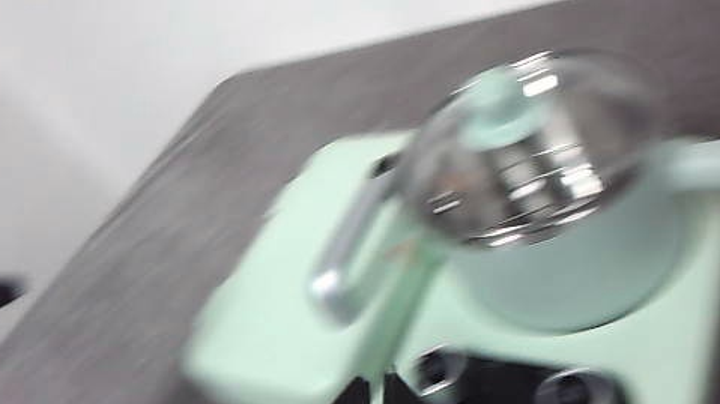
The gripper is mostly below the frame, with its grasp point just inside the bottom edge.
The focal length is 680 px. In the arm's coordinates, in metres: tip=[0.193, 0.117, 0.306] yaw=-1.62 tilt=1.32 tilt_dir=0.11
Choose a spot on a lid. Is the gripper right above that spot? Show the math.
Lid: pixel (546, 134)
Spot straight below the gripper: below the image
Gap right in the image: about 0.037 m
Gap up in the image: about 0.245 m
Image right, in the arm's axes = (cos(yaw), sin(yaw)) = (cos(-1.62), sin(-1.62)) = (-0.049, -0.999)
Image up, in the arm's axes = (-sin(yaw), cos(yaw)) = (0.999, -0.049)
Move = gap right * image right + gap up * image up = 0.037 * (-0.049, -0.999) + 0.245 * (0.999, -0.049) = (0.243, -0.049) m
Goal = tip + move = (0.193, 0.117) + (0.243, -0.049) = (0.436, 0.068) m
Length of the move = sqrt(0.243^2 + (-0.049)^2) = 0.248 m
Lined up (within 0.02 m)? 0.248 >= 0.02, so no
